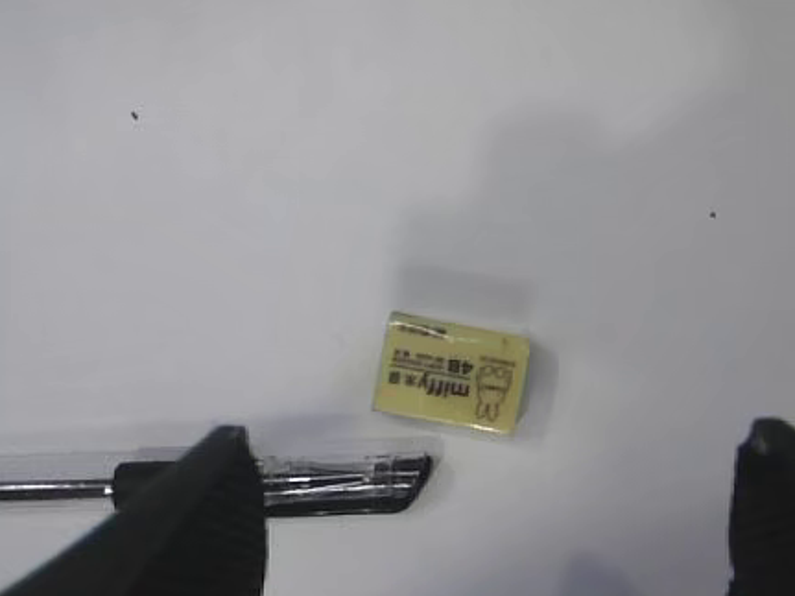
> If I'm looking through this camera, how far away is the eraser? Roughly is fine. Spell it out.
Twenty centimetres.
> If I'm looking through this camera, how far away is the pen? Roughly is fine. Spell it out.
Twenty centimetres.
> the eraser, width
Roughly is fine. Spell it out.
Two centimetres.
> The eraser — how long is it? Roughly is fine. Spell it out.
Three centimetres.
